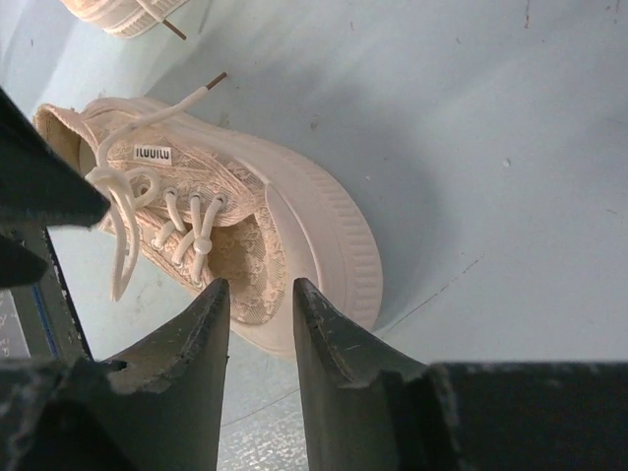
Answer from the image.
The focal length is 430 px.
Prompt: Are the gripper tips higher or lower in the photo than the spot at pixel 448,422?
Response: Higher

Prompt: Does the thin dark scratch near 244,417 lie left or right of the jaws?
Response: Left

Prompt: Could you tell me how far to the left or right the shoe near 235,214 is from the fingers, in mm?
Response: Left by 12 millimetres

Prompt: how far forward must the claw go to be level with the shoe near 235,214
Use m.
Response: 0.062 metres

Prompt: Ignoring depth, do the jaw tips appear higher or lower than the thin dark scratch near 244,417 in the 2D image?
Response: Higher

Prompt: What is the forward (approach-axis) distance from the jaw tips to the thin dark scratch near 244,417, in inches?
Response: 0.3 inches

